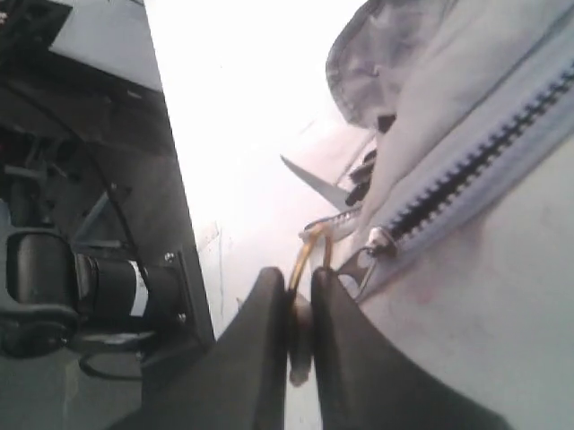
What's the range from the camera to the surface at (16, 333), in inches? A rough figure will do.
roughly 12 inches
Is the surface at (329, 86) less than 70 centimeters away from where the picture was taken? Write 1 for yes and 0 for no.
1
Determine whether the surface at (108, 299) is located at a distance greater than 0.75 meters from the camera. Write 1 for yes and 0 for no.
0
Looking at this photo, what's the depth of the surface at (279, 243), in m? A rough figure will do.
roughly 0.37 meters
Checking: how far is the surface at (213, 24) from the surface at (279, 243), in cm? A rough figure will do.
roughly 35 centimeters
